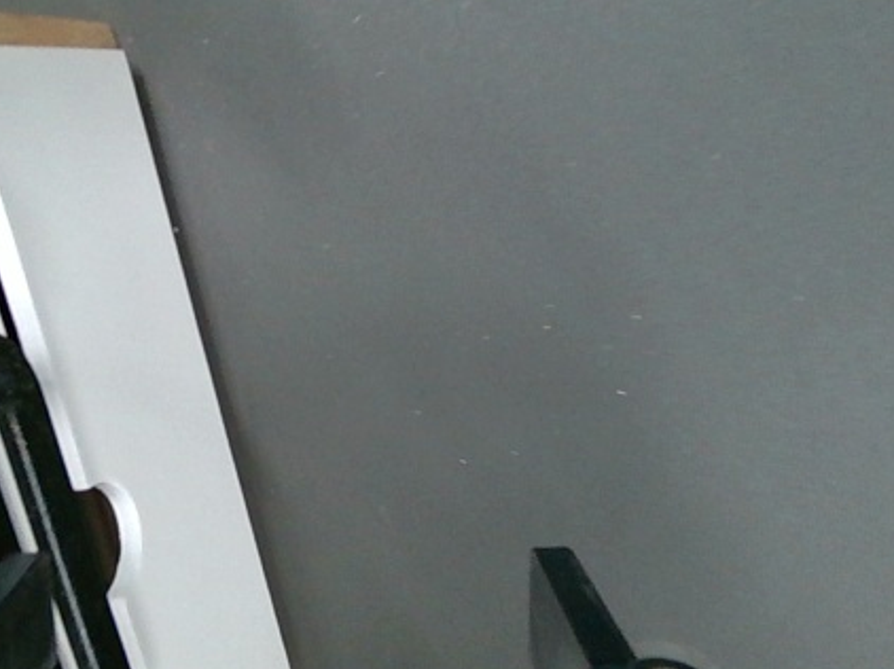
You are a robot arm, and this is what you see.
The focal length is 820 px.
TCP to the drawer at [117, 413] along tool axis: 114 mm
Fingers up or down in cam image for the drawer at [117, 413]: up
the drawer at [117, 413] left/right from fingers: left: 67 mm
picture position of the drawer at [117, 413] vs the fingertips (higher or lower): higher
